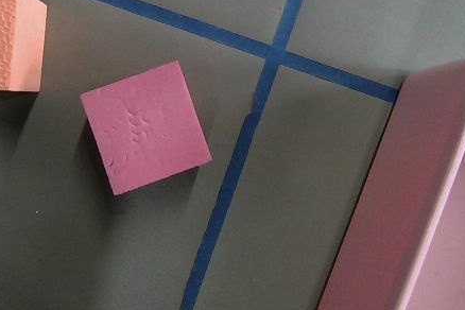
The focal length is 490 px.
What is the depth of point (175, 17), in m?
0.34
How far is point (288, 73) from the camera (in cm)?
33.7
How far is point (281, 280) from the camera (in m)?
0.34
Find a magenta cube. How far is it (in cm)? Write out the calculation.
Pixel: (143, 120)
Edges: (129, 78), (163, 177)
Size in the image = sqrt((163 - 129)^2 + (177 - 78)^2) = 105 px
Physical size ≈ 6.0 cm
Distance from the camera = focal length * physical size / size in the image = 490 * 6.0 / 105 = 28.0 cm
